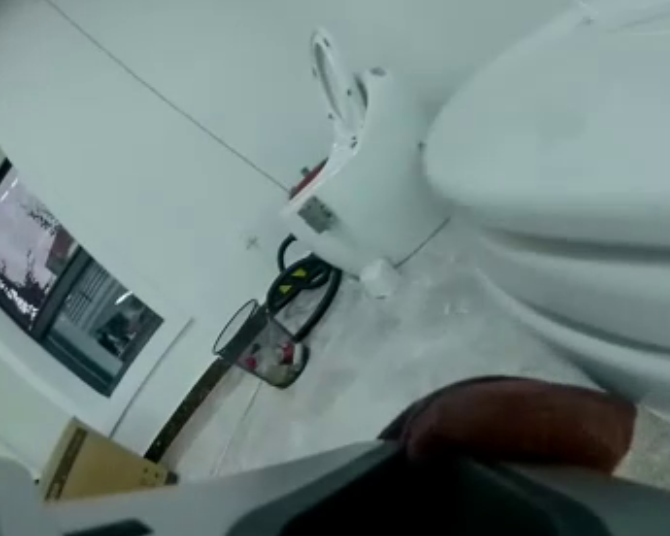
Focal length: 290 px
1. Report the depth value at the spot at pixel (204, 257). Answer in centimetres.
161.3 centimetres.
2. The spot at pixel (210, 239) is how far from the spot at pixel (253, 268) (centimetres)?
27.6 centimetres.
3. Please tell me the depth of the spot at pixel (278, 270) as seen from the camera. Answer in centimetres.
172.3 centimetres.
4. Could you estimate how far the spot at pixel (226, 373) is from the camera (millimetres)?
1685 millimetres.
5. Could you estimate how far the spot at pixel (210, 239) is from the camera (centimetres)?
160.9 centimetres.
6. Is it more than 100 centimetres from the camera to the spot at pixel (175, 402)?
Yes.
